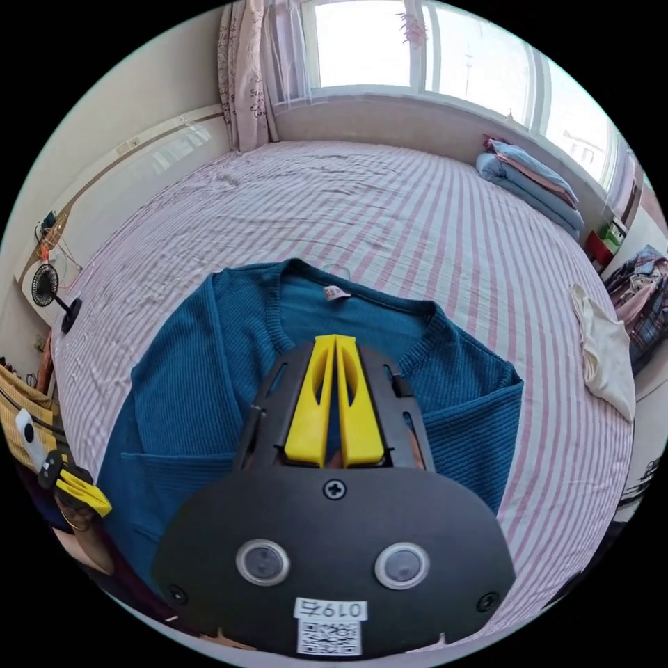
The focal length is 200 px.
So which is further, the surface at <174, 396> or the surface at <444, 449>?
[1] the surface at <444, 449> [2] the surface at <174, 396>
Answer: 2
How far off is the surface at <208, 220> from the surface at <239, 391>?
[1] 503 mm [2] 774 mm
Answer: 2
For my depth test, please say which of the surface at <239, 391> and the surface at <339, 194> is the farther object.
[1] the surface at <339, 194> [2] the surface at <239, 391>
Answer: 1
Could you estimate how far the surface at <406, 175> is from the camera?
[1] 710 mm [2] 1340 mm
Answer: 1
How far back from the lens is the surface at <208, 220>?
[1] 938 mm [2] 415 mm [3] 1408 mm [4] 624 mm
Answer: 4
Depth to the surface at <183, 289>, please.
[1] 443 mm [2] 621 mm
Answer: 1
Compute the norm of the vector from the surface at <406, 175> to the surface at <174, 396>.
[1] 1174 mm [2] 2250 mm
Answer: 1
